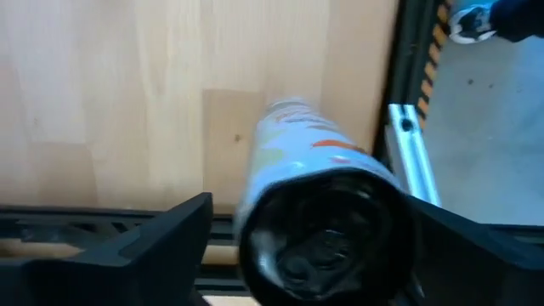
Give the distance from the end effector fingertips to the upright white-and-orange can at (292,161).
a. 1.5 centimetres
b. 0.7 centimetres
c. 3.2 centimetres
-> c
